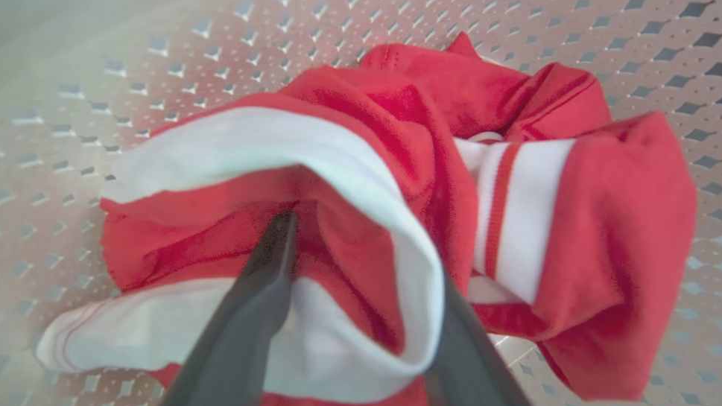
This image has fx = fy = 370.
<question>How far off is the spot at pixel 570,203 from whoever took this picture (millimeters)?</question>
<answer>It's 91 millimeters away.</answer>
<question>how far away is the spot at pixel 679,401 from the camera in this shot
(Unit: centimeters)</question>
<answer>The depth is 15.6 centimeters.</answer>
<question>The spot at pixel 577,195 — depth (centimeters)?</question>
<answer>I'd say 8.9 centimeters.</answer>
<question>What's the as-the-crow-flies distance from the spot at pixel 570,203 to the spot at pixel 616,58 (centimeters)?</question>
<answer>Looks like 11.3 centimeters.</answer>
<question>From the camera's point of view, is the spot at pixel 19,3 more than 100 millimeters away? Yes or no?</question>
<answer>No</answer>
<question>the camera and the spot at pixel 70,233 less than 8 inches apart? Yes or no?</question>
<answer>Yes</answer>
